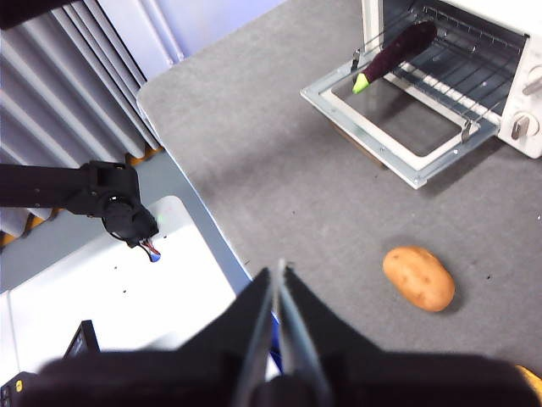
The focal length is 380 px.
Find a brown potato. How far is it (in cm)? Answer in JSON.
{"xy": [411, 267], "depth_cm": 46.7}
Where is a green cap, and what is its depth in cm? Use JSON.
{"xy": [362, 82], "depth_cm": 59.8}
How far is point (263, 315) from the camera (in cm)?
9.9
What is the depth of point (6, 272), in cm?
165.7
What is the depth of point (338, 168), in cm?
63.9
